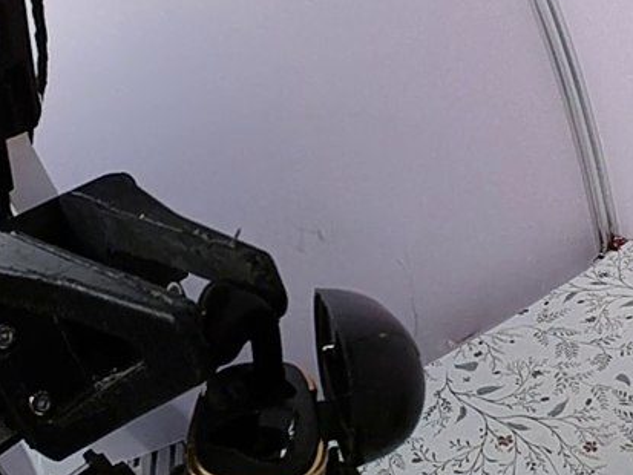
Estimate the camera's range to the surface at <501, 327>. Answer in cm. Just the number.
Answer: 67.4
Estimate the camera's range to the surface at <376, 32>. Answer in cm. Just the number.
Answer: 63.8
Estimate the camera's range to the surface at <150, 236>. Answer in cm. Just the number.
Answer: 12.9
Estimate the camera's range to the surface at <195, 423>. Answer in cm. Just the number.
Answer: 8.3
Estimate the camera's range to the surface at <100, 405>. Answer in cm. Just the number.
Answer: 11.3
Estimate the camera's range to the surface at <121, 71>. Answer in cm. Just the number.
Answer: 57.3
